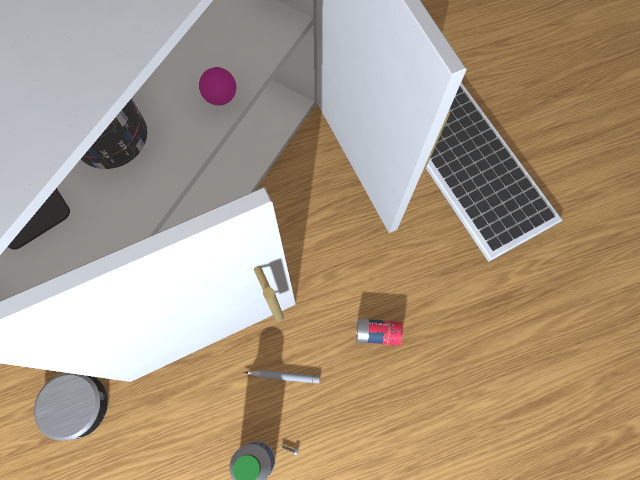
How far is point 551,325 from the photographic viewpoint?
2.424 ft

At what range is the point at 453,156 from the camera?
80.3cm

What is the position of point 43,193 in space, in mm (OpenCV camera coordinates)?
(-204, -34, 383)

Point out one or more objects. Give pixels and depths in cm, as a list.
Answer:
- battery (379, 332): 70.3 cm
- pen (286, 376): 70.7 cm

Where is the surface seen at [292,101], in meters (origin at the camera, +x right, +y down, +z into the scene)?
(-0.044, -0.224, 0.839)

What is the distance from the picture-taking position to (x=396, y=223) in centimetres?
74.7

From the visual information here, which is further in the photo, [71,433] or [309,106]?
[309,106]

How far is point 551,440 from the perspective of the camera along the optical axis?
2.269ft

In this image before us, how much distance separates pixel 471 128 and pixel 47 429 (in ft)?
2.42

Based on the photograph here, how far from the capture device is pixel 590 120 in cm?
84.2

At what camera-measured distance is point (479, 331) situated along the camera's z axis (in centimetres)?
73.6

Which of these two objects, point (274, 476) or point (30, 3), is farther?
point (274, 476)

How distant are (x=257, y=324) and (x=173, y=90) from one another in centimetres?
33.3

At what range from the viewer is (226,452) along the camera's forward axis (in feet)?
2.25

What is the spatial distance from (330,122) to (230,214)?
1.591 feet

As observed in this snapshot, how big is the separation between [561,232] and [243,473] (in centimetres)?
56.3

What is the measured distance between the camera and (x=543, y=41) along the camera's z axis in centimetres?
88.9
